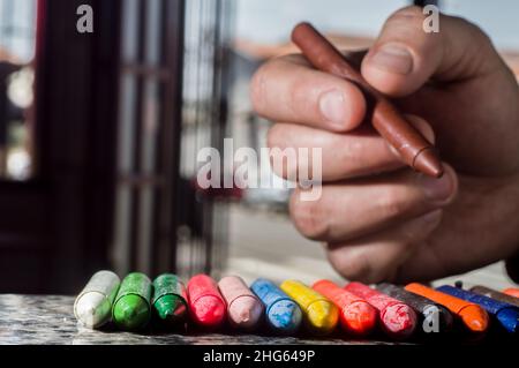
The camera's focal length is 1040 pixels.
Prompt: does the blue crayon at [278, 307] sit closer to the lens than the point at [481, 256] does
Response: yes

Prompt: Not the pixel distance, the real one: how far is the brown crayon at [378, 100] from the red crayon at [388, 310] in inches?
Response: 3.5 inches

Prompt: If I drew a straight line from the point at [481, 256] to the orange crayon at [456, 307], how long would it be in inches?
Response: 5.8 inches

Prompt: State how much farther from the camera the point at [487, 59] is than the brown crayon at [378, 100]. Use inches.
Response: 3.1 inches

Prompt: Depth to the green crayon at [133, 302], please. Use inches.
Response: 12.4 inches

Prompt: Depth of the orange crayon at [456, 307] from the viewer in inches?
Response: 13.1 inches

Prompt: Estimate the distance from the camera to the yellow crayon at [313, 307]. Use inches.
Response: 12.8 inches

